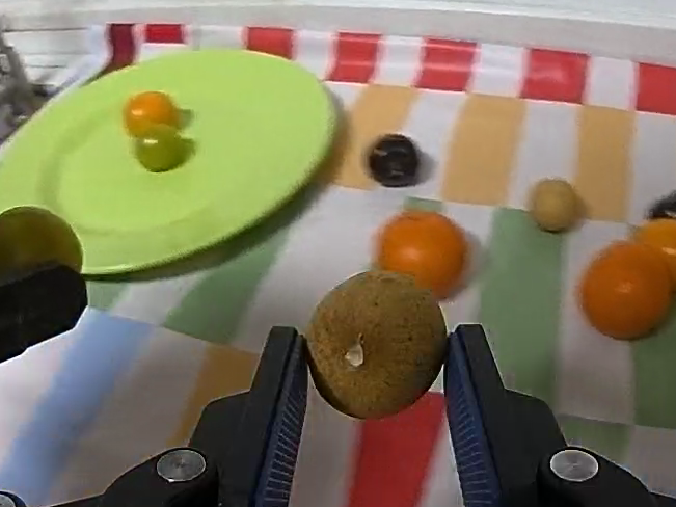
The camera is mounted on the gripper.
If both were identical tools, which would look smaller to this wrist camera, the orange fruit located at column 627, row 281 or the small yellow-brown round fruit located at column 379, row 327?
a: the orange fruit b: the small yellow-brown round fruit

a

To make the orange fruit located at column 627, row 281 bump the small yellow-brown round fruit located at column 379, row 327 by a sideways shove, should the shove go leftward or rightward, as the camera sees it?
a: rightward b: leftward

b

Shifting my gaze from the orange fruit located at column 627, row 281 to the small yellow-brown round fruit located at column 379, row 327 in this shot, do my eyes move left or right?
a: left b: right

a

